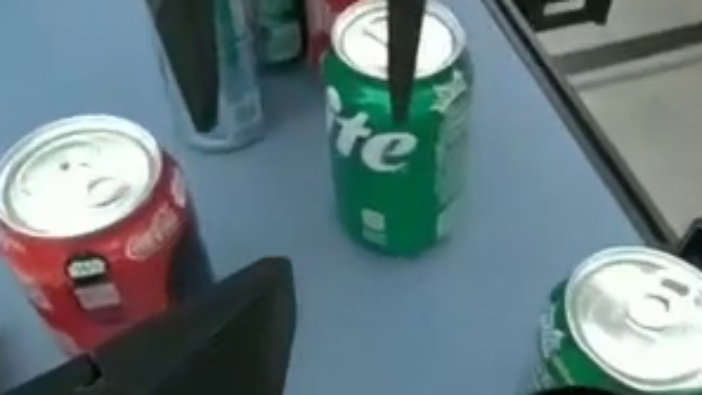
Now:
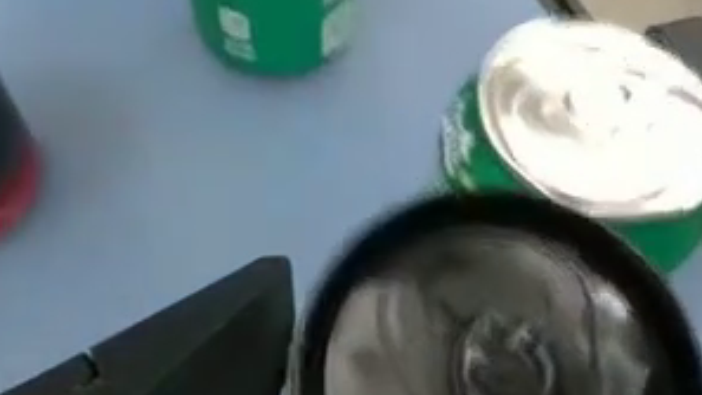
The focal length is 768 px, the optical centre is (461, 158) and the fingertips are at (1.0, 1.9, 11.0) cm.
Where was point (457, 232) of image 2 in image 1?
out of view
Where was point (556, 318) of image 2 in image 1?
out of view
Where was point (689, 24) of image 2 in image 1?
out of view
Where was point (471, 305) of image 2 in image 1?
out of view
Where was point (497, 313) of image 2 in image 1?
out of view
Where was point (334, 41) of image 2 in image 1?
[444, 229]
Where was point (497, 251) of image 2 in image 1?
out of view
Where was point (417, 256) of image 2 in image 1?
out of view
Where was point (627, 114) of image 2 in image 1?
[669, 320]
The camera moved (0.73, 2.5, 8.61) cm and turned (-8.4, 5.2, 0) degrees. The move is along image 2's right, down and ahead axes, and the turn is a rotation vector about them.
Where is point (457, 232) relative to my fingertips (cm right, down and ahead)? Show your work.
Same point in image 1: out of view, so can't triangulate
Depth by eye ≈ 11.4 cm
Right of the camera = (x − centre x) × depth / focal length = (457 − 461) × 11.4 / 768 = -0.1 cm
Down from the camera = (y − centre y) × depth / focal length = (232 − 158) × 11.4 / 768 = 1.1 cm
Offset = (right, down, depth) − fingertips = (-0.1, 1.1, 11.4) − (1.0, 1.9, 11.0) = (-1.1, -0.8, 0.4) cm
Between the fingers? maybe
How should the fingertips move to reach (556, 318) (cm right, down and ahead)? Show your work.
Same point in image 1: out of view, so can't triangulate
Depth by eye ≈ 11.0 cm
Right of the camera = (x − centre x) × depth / focal length = (556 − 461) × 11.0 / 768 = 1.4 cm
Down from the camera = (y − centre y) × depth / focal length = (318 − 158) × 11.0 / 768 = 2.3 cm
Offset = (right, down, depth) − fingertips = (1.4, 2.3, 11.0) − (1.0, 1.9, 11.0) = (0.4, 0.4, 0.0) cm
Between the fingers? yes
